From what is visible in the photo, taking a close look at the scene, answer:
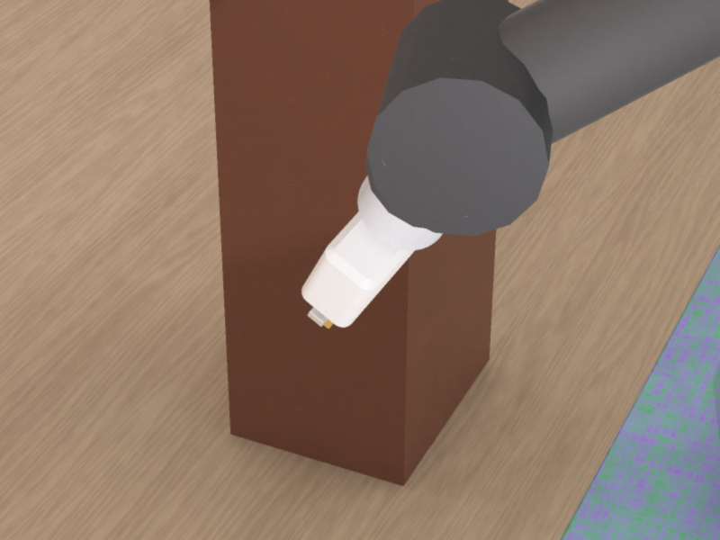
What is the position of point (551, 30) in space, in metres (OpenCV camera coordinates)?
(0.100, -0.125, 0.916)

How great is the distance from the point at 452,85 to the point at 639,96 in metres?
0.125

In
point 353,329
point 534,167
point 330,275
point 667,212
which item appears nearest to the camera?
point 534,167

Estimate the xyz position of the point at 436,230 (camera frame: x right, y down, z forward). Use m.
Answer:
(0.041, -0.021, 0.926)

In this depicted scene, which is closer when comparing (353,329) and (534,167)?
(534,167)

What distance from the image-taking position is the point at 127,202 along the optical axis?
289.8 centimetres

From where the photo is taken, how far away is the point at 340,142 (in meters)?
2.058

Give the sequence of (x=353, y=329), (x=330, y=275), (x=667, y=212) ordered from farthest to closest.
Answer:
1. (x=667, y=212)
2. (x=353, y=329)
3. (x=330, y=275)

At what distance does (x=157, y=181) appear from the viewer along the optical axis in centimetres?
295.7

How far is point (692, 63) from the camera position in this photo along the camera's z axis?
938 millimetres

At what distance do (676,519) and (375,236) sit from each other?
0.307 metres

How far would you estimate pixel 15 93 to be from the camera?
3220 mm

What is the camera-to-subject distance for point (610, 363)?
8.305 feet

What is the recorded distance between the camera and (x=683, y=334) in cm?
134.2

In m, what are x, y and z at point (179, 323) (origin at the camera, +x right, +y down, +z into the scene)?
(-0.268, 0.079, 2.611)

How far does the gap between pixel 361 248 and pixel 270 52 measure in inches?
41.16

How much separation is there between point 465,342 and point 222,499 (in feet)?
1.304

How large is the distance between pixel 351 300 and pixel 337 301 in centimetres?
1.4

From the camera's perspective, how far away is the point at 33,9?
138.54 inches

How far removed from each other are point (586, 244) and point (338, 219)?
0.781 meters

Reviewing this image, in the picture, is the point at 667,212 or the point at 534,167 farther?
the point at 667,212

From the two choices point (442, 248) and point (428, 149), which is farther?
point (442, 248)

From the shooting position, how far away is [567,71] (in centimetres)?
91.2
